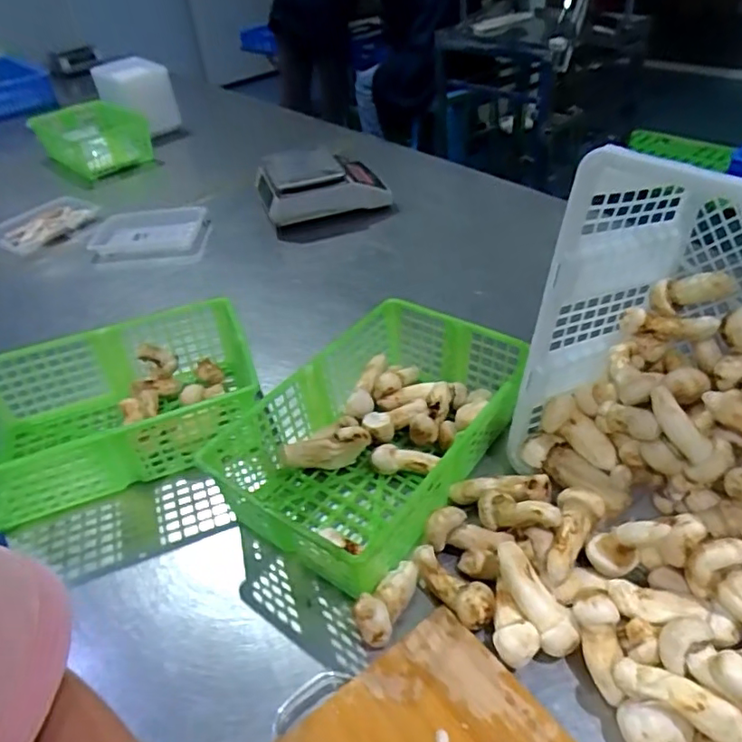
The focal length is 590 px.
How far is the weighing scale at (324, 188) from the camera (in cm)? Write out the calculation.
Endpoints: (262, 203), (382, 180)
True span ≈ 25.0 cm
Span in the image = √((382 − 262)² + (203 − 180)²) = 122 px
Distance from the camera = focal length × true span / span in the image = 590 × 25.0 / 122 = 120.9 cm
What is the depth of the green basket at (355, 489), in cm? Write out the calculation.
Endpoints: (451, 315), (273, 548)
True span ≈ 32.8 cm
Span in the image = √((451 − 273)² + (548 − 315)²) = 293 px
Distance from the camera = focal length × true span / span in the image = 590 × 32.8 / 293 = 66.0 cm
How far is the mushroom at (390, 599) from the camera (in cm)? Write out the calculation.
Endpoints: (410, 560), (366, 645)
True span ≈ 8.7 cm
Span in the image = √((410 − 366)² + (645 − 560)²) = 96 px
Distance from the camera = focal length × true span / span in the image = 590 × 8.7 / 96 = 53.5 cm
